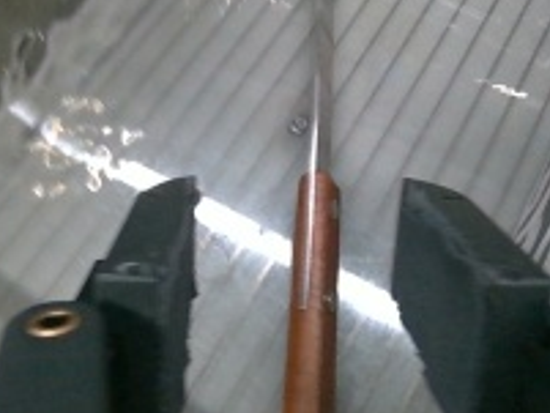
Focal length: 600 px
the knife at column 310, row 304 depth (from camera): 16.8 centimeters
est. distance the knife at column 310, row 304 to point column 31, row 25: 11.2 centimeters
point column 231, row 36 behind point column 368, row 381 (depth): 4.1 centimeters
depth of point column 318, row 162: 19.1 centimeters
